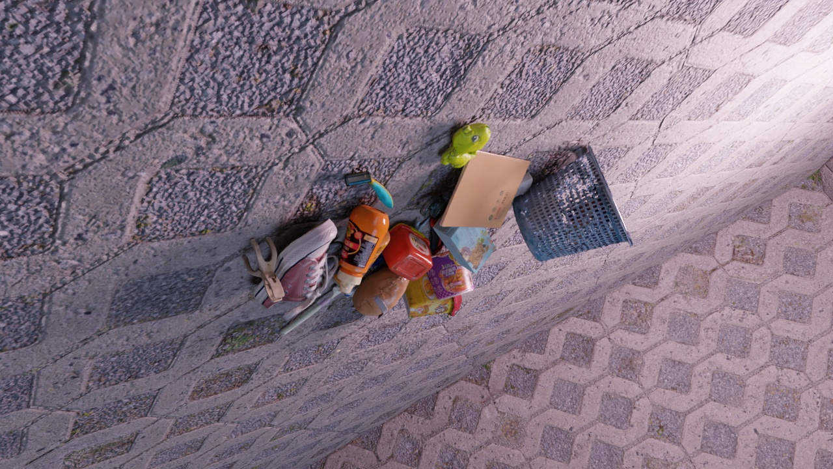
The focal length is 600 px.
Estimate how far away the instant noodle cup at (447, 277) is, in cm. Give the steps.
Edge pixels: (440, 252), (459, 295)
Real span parallel to the image plane ≈ 10.3 cm
Apparent span = √((459 − 440)² + (295 − 252)²) = 47 px
Depth = focal length × real span ÷ apparent span = 600 × 10.3 ÷ 47 = 131.5 cm
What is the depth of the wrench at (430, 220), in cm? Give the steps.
Edge pixels: (440, 195), (433, 254)
Real span parallel to the image plane ≈ 11.8 cm
Apparent span = √((440 − 433)² + (254 − 195)²) = 59 px
Depth = focal length × real span ÷ apparent span = 600 × 11.8 ÷ 59 = 120.0 cm
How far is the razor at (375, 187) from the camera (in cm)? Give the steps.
Edge pixels: (344, 175), (393, 201)
Real span parallel to the image plane ≈ 8.6 cm
Apparent span = √((393 − 344)² + (201 − 175)²) = 55 px
Depth = focal length × real span ÷ apparent span = 600 × 8.6 ÷ 55 = 93.8 cm
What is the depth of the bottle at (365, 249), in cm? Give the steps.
Edge pixels: (371, 206), (349, 294)
Real span parallel to the image plane ≈ 15.0 cm
Apparent span = √((371 − 349)² + (294 − 206)²) = 91 px
Depth = focal length × real span ÷ apparent span = 600 × 15.0 ÷ 91 = 98.9 cm
